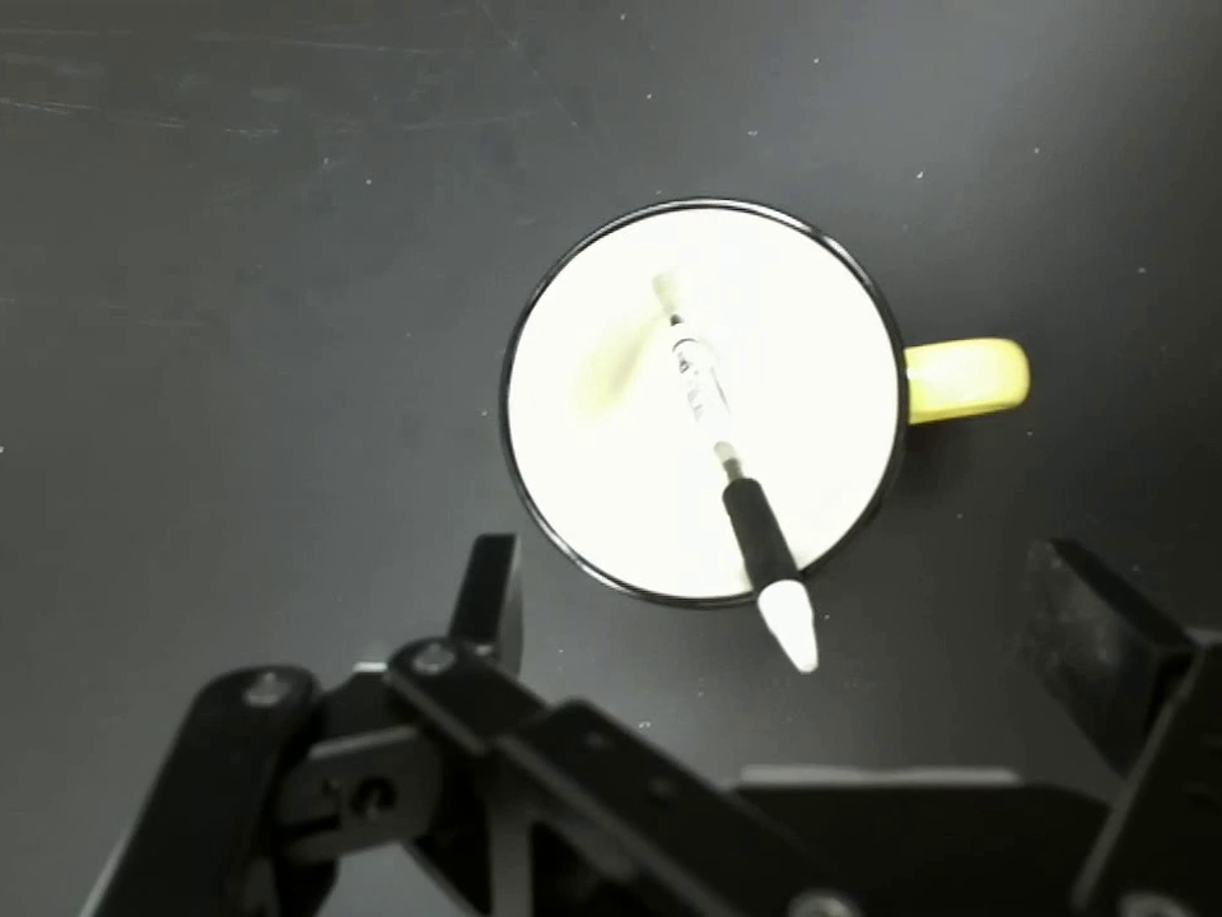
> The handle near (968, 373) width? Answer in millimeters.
18 mm
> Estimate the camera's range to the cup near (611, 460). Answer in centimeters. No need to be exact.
24 cm
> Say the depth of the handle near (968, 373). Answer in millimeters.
217 mm
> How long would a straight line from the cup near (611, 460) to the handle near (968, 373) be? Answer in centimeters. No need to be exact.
9 cm
